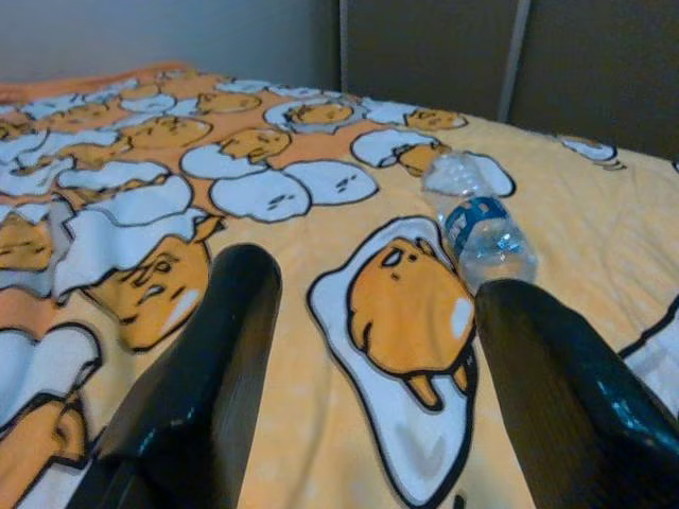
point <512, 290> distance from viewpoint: 9.4 cm
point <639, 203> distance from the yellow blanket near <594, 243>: 12.5 cm
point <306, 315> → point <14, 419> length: 19.2 cm
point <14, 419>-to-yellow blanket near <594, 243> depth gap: 16.6 cm
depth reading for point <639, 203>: 49.1 cm
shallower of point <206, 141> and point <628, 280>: point <628, 280>
